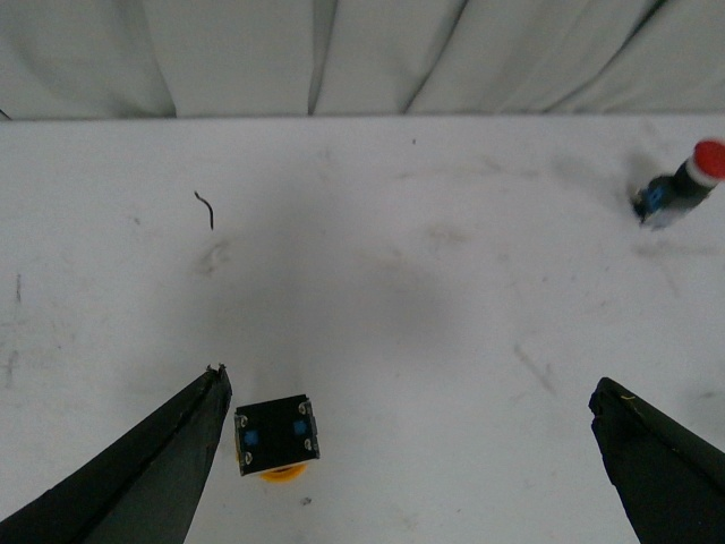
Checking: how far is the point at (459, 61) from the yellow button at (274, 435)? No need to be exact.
It comes to 0.29 meters.
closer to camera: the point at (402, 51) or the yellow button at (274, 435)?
The yellow button at (274, 435) is in front.
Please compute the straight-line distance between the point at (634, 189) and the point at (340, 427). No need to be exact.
~0.34 meters
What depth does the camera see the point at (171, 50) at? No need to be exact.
Somewhere near 0.28 meters.
